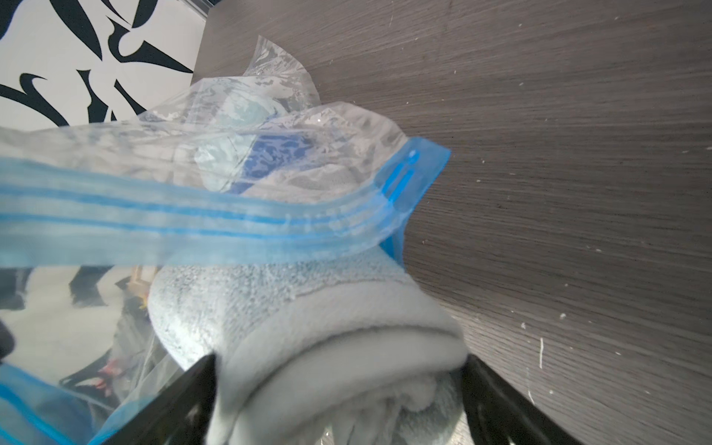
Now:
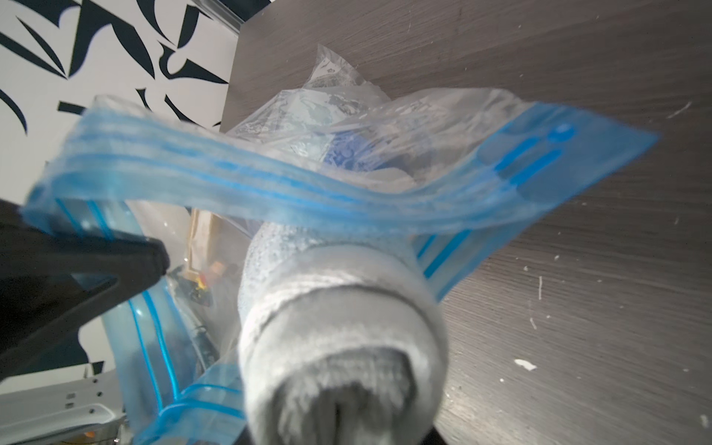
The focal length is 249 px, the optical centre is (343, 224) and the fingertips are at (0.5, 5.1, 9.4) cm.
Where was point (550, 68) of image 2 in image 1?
[556, 77]
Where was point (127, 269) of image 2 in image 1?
out of view
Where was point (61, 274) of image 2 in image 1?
out of view
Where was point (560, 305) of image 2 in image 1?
[567, 379]
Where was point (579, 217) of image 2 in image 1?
[592, 267]
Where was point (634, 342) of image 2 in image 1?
[665, 442]
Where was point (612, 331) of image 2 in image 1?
[635, 423]
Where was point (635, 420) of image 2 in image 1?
out of view
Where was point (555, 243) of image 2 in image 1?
[561, 297]
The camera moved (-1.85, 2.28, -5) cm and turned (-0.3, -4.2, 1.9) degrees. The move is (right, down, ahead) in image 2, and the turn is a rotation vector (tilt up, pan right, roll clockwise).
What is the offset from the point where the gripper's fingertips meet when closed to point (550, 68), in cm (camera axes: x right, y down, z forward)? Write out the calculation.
Same point in image 1: (556, 77)
Lens distortion: small
Corrected for the turn = (556, 77) rotated by (0.3, 4.2, -1.9) degrees = (585, 57)
Shift in x = 585 - 550 = 35 px
Pixels from centre = 585 - 343 = 242 px
Depth = (focal length · move right - pixels from centre · move ahead) / shift = (249 · (-1.85) - 242 · (-5)) / 35 = (-460.65 - (-1210)) / 35 = 749.35 / 35 = 21.4 cm
Right of the camera ≈ 17.9 cm
Down from the camera ≈ -12.6 cm
Offset = (right, down, depth) - fingertips = (17.9, -12.6, 21.4) - (0.5, 5.1, 9.4) = (17.4, -17.7, 12.0) cm
If I closed now, would that point be between the fingertips? no
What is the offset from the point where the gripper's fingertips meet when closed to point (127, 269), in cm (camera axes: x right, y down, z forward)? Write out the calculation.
Same point in image 1: out of view, so can't triangulate
Depth ≈ 9.8 cm
Right of the camera = (x - centre x) · depth / focal length = (127 - 343) · 9.8 / 249 = -8.5 cm
Down from the camera = (y - centre y) · depth / focal length = (269 - 224) · 9.8 / 249 = 1.8 cm
Offset = (right, down, depth) - fingertips = (-8.5, 1.8, 9.8) - (0.5, 5.1, 9.4) = (-9.0, -3.3, 0.4) cm
If I closed now, would that point be between the fingertips? no
